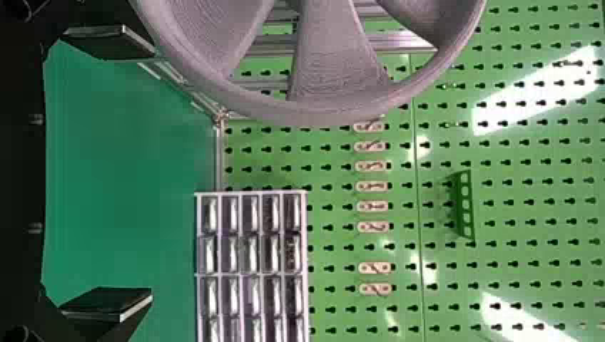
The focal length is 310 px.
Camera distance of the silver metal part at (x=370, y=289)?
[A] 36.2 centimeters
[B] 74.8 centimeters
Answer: B
